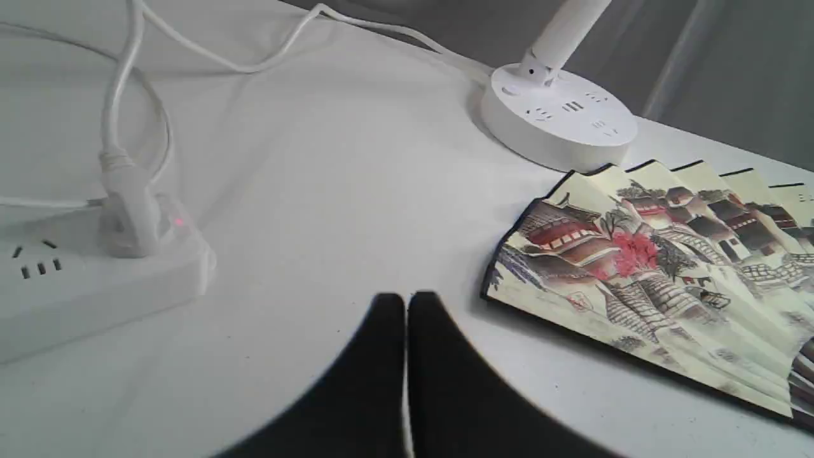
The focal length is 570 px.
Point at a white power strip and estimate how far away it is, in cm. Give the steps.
Pixel: (74, 291)
Edges: (82, 210), (111, 326)
Apparent size = √((111 - 82)² + (326 - 210)²) = 120 px
Real size ≈ 6.1 cm
Depth = focal length · real size / apparent size = 570 · 6.1 / 120 = 29.0 cm
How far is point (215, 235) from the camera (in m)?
0.352
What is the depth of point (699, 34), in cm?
120.6
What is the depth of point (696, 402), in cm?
34.2
